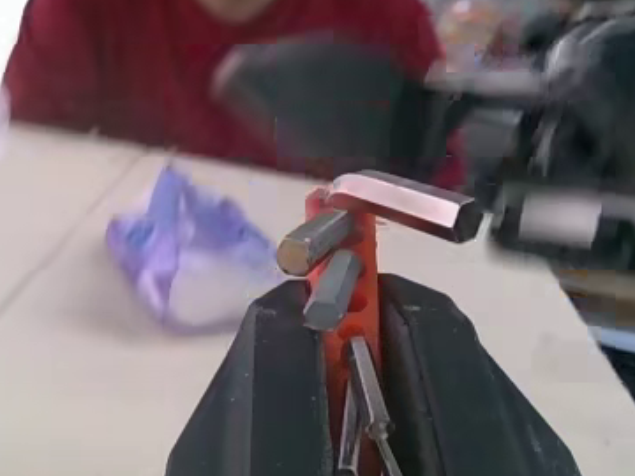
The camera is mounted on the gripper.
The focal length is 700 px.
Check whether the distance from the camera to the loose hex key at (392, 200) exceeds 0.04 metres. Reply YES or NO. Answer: YES
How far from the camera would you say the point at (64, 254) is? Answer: approximately 0.465 metres
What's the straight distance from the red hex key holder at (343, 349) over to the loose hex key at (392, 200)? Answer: approximately 0.026 metres
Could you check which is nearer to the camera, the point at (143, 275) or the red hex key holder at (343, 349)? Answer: the red hex key holder at (343, 349)
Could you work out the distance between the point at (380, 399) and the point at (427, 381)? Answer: approximately 0.006 metres
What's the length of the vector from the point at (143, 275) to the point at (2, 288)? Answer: approximately 0.089 metres
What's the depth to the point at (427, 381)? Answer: approximately 0.071 metres
